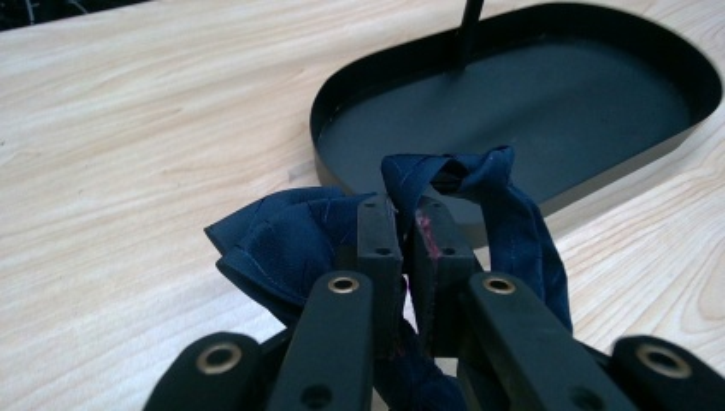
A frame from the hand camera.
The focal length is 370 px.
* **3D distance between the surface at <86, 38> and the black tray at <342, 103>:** 24 cm
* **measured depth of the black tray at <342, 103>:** 27 cm
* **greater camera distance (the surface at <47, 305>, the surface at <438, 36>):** the surface at <438, 36>
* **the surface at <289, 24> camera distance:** 34 cm
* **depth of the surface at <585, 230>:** 22 cm
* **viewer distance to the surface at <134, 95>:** 28 cm
